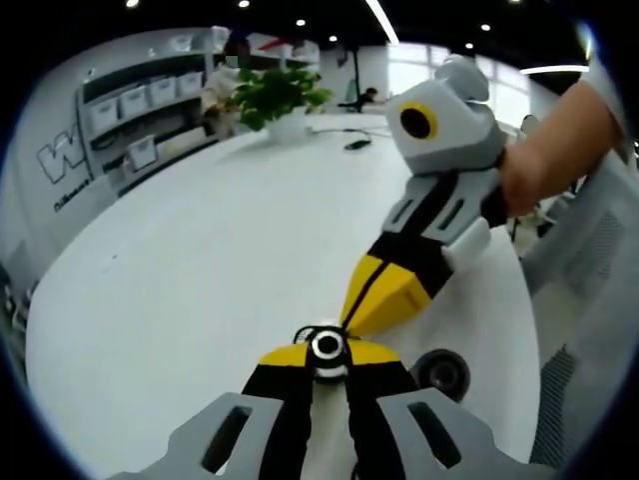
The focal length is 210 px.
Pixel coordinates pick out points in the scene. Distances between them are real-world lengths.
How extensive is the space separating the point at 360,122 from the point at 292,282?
3.594 ft

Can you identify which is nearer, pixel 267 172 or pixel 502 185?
pixel 502 185

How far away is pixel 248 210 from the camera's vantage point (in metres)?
0.307

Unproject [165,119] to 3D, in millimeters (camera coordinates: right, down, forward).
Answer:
(-1879, -1491, 1625)

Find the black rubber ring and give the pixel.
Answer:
(311, 337)

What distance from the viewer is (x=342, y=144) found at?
0.598 metres

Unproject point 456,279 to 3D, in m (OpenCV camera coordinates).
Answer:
(0.128, 0.032, 0.176)

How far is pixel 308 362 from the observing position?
89 mm

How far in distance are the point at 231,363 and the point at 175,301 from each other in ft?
0.334

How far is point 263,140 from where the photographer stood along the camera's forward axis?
31.79 inches

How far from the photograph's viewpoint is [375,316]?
0.350 feet

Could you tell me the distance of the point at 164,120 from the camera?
1619 mm

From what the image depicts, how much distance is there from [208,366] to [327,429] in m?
0.099

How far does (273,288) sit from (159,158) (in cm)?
242.8

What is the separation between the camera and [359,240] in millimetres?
232

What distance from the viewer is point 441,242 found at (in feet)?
0.325

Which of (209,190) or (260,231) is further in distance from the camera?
(209,190)

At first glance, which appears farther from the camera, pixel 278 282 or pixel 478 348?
pixel 278 282
